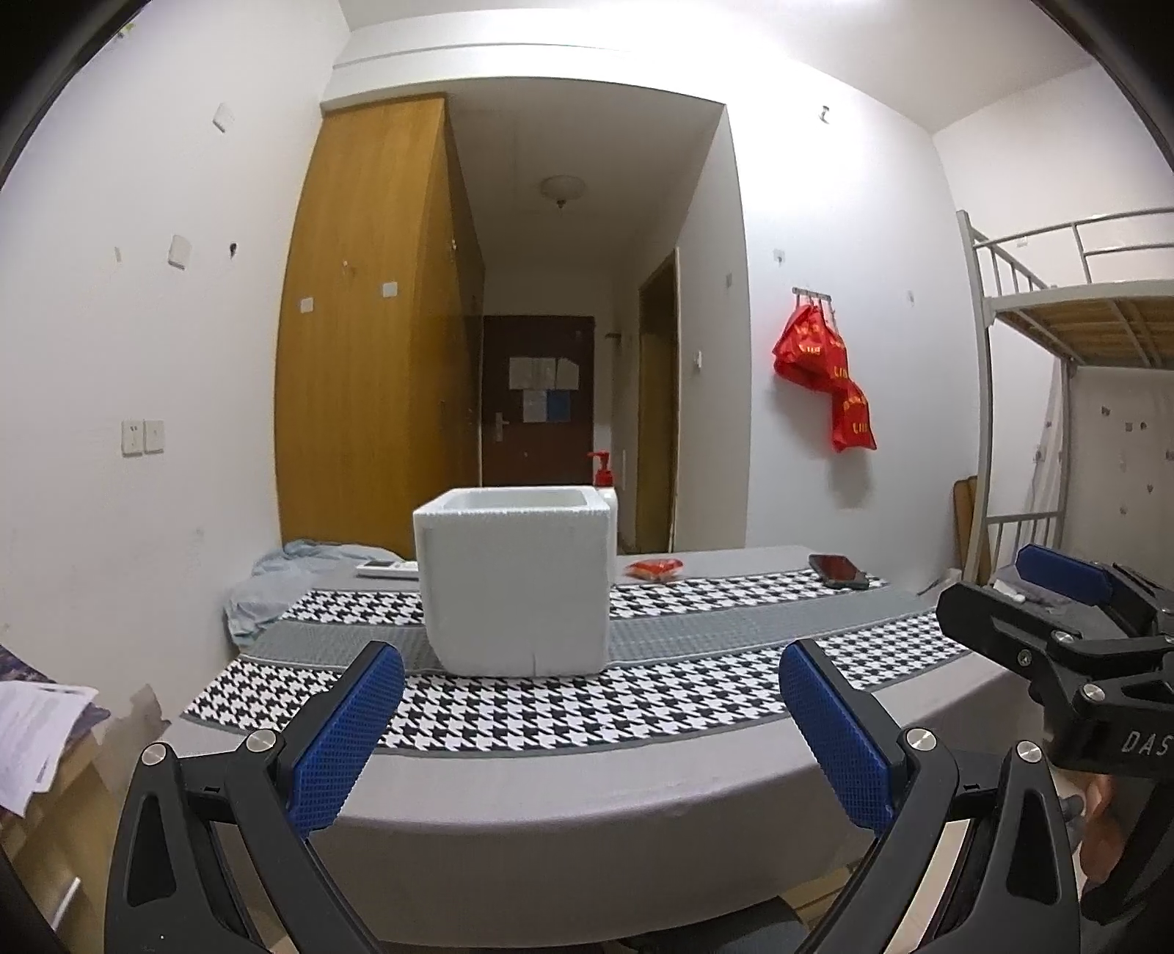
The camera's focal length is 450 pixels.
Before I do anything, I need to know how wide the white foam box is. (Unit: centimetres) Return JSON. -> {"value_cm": 17.0}
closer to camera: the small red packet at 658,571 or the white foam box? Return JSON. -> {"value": "white foam box"}
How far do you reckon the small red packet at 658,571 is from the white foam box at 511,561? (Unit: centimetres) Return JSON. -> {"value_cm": 35.8}
